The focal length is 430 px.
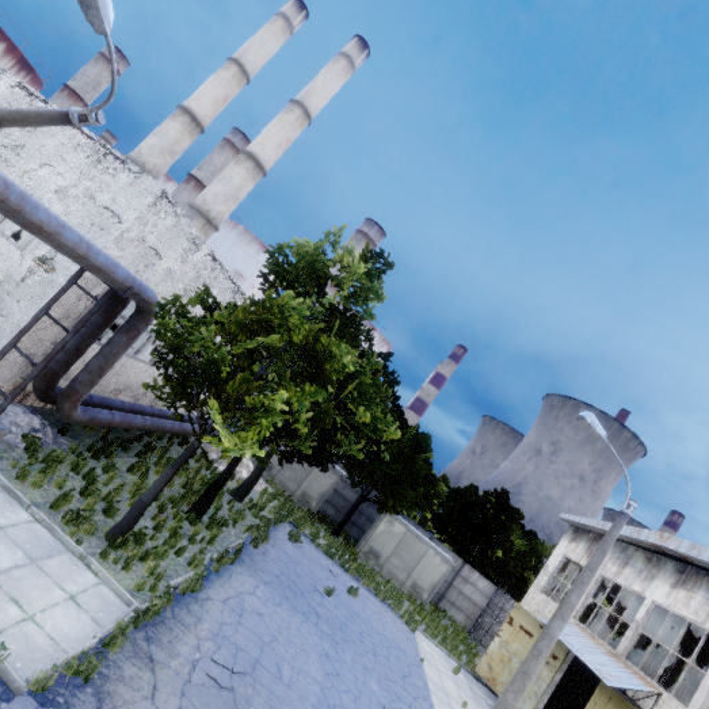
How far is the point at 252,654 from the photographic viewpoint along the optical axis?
10509 mm

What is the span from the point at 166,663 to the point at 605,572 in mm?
21145

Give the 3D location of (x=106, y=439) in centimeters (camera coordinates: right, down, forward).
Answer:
(-889, 310, 1569)

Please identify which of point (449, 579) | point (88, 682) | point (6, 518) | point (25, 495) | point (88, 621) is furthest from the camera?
point (449, 579)

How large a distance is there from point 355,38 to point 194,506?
4013cm

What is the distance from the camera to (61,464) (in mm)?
12329

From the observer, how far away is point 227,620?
1105cm

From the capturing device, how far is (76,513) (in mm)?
10201

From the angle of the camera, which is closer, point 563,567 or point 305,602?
point 305,602

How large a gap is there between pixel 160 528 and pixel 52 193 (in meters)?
10.5

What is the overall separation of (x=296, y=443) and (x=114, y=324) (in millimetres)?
15890

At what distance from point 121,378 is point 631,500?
60.0 ft

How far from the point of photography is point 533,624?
2089 centimetres

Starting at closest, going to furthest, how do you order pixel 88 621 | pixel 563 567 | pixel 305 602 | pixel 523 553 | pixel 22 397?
pixel 88 621
pixel 22 397
pixel 305 602
pixel 563 567
pixel 523 553

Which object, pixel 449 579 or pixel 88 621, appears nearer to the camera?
pixel 88 621

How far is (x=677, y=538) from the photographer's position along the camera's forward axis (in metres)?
17.6

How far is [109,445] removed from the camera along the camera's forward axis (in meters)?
15.5

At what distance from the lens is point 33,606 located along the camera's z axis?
24.3 feet

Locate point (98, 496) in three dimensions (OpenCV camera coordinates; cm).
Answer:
(-656, 367, 1120)

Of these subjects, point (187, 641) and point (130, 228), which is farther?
point (130, 228)

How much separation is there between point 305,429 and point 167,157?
33.3m

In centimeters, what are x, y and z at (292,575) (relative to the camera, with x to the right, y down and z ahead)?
(-243, 868, 1689)

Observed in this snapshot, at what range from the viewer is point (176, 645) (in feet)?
29.4
